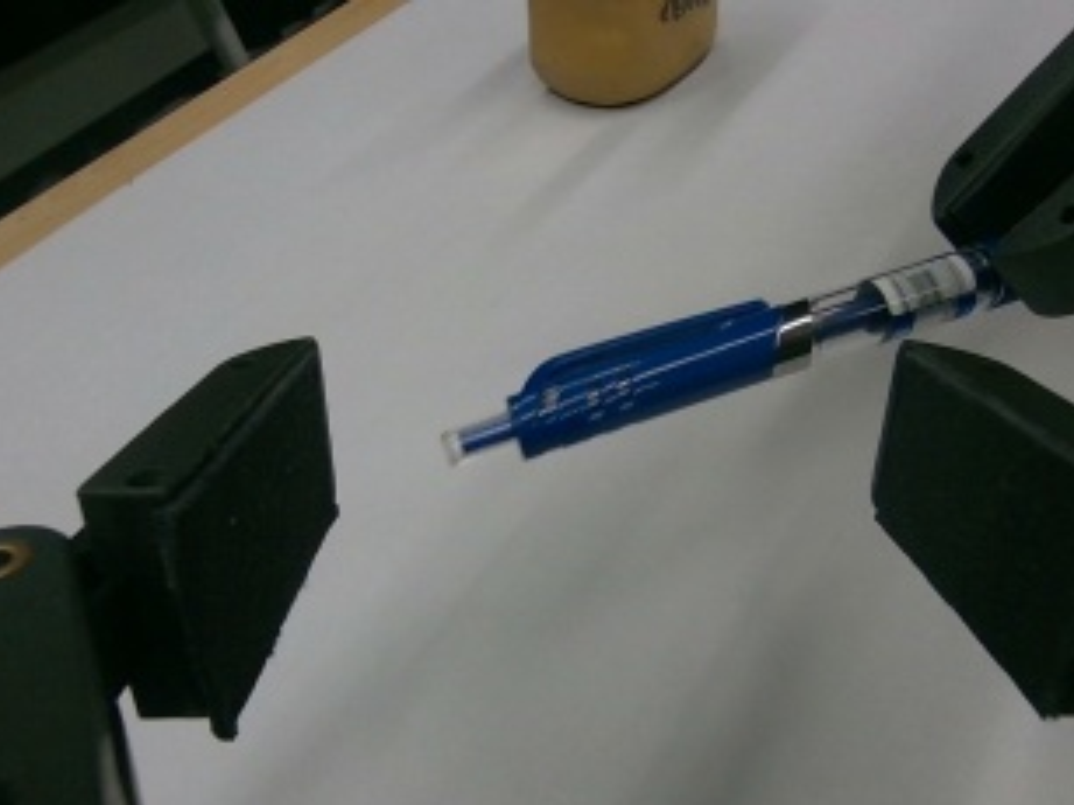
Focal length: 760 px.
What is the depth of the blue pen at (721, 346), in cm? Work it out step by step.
True size: about 1.2 cm
Opposite edges: (711, 314), (734, 387)
Apparent size = sqrt((734 - 711)^2 + (387 - 314)^2) = 77 px
Distance = focal length * true size / apparent size = 760 * 1.2 / 77 = 11.8 cm
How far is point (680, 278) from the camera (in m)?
0.243
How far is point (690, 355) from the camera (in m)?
0.116
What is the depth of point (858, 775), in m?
0.142
